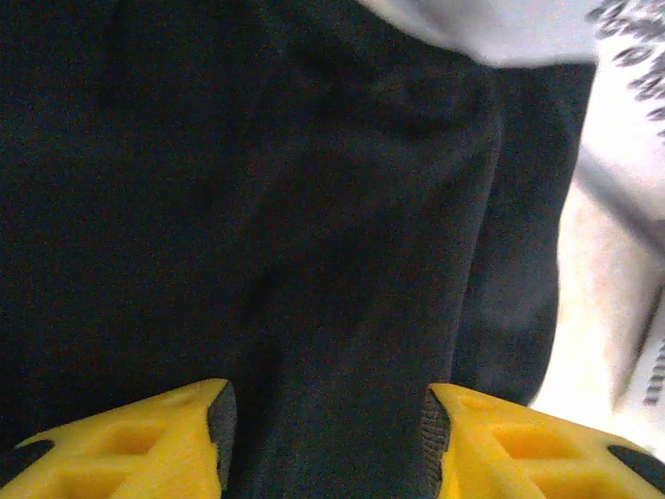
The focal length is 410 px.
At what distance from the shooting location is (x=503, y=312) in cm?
18.6

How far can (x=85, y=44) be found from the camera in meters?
0.09

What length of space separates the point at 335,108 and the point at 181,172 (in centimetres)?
5.5

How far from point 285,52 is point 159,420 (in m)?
0.10

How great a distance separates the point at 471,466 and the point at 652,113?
26.0 centimetres

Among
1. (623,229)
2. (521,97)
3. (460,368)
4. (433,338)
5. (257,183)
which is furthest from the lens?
(623,229)

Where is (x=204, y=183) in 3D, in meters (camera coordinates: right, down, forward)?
(-0.031, -0.018, 0.105)

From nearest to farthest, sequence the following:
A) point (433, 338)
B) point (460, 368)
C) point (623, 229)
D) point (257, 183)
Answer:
point (257, 183)
point (433, 338)
point (460, 368)
point (623, 229)

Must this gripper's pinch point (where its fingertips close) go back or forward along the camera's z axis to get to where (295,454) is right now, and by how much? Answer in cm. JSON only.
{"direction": "forward", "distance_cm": 2.1}

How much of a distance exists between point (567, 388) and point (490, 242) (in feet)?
0.41

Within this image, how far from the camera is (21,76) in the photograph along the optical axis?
0.08 m

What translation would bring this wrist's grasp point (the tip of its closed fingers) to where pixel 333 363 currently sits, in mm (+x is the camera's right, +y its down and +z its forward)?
(1, -1, 30)

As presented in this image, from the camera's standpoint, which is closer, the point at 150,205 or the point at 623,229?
the point at 150,205

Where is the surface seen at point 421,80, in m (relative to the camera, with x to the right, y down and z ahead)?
(0.037, -0.066, 0.156)

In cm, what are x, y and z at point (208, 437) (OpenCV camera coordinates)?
(-2.2, 3.5, 7.7)

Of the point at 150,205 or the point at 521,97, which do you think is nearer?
the point at 150,205

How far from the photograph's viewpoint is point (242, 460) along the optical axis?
107 mm

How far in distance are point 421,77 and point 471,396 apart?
12.1cm

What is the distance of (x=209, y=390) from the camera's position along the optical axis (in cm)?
8.4

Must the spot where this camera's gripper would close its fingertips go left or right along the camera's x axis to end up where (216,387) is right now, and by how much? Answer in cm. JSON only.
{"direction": "left", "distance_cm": 2.4}

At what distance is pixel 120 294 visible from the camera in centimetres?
9.2

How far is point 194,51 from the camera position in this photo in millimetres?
105

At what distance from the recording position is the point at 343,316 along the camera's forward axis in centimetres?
12.7

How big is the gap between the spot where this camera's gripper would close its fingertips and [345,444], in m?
0.04

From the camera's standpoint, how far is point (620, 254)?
302mm

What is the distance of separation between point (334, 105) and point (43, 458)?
4.50 inches

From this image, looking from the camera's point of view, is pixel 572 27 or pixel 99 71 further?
pixel 572 27
